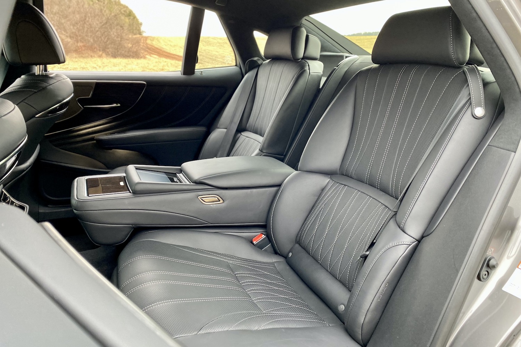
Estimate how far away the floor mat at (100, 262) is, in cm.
218.8
